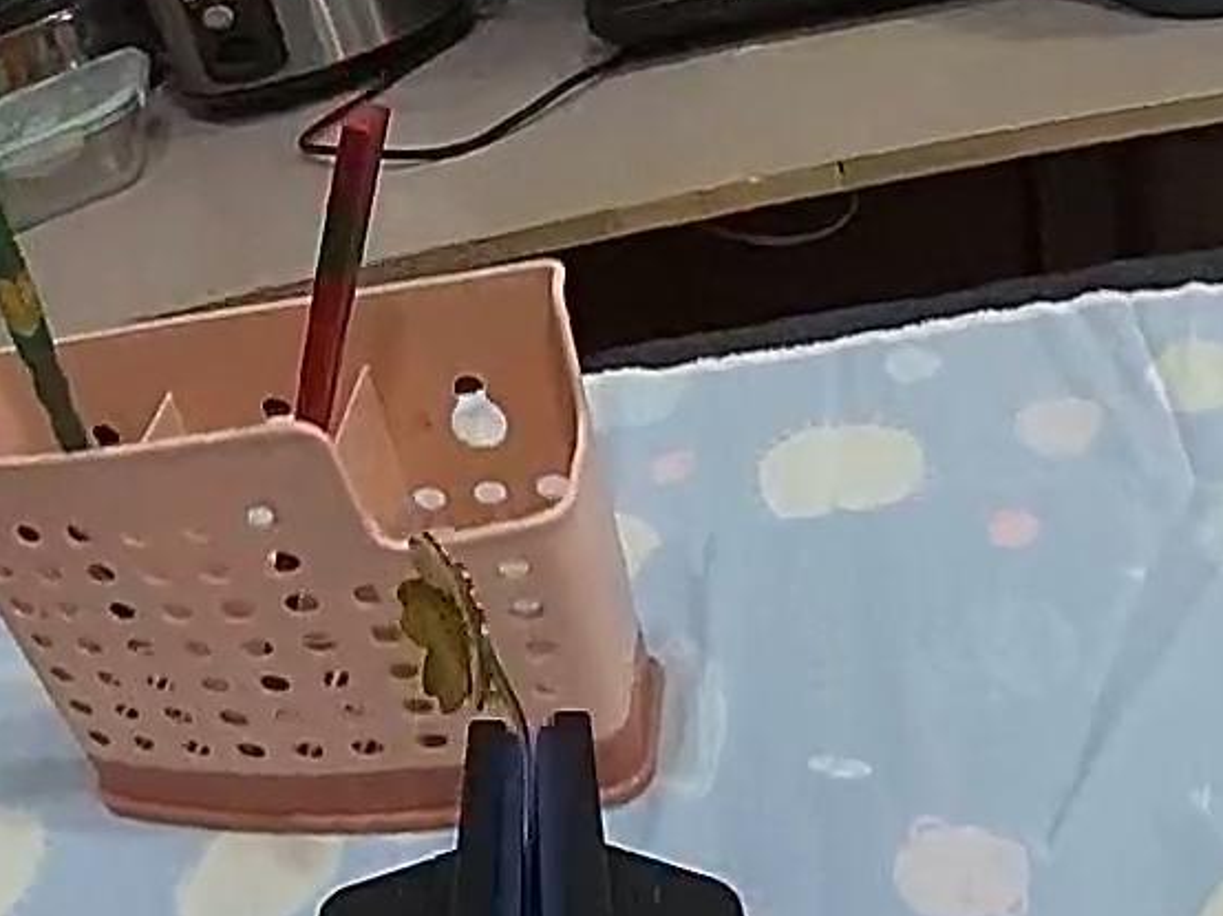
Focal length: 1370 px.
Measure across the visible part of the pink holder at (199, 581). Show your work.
Actual size ≈ 15.9 cm
Edge pixels: (246, 308), (325, 831)
Size in pixels = √((325 - 246)² + (831 - 308)²) = 529 px
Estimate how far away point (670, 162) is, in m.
0.71
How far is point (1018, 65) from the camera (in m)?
0.72
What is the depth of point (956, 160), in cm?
65.6
